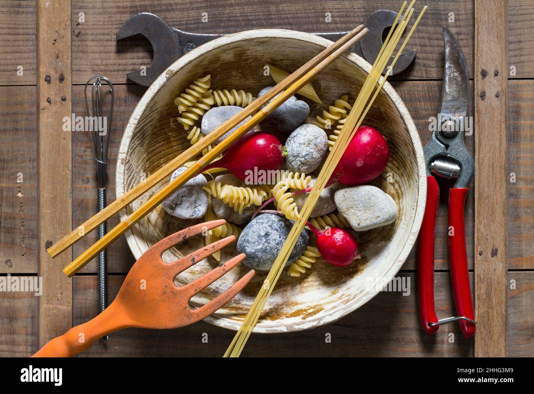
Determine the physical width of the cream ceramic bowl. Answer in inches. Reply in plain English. The estimated width of the cream ceramic bowl is 8.0 inches.
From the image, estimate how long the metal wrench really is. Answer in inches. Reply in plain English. Measured along its longest side, the metal wrench is about 8.1 inches.
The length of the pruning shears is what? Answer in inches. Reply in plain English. End to end, the pruning shears spans about 8.1 inches.
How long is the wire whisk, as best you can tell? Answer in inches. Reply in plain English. The actual length of the wire whisk is close to 7.3 inches.
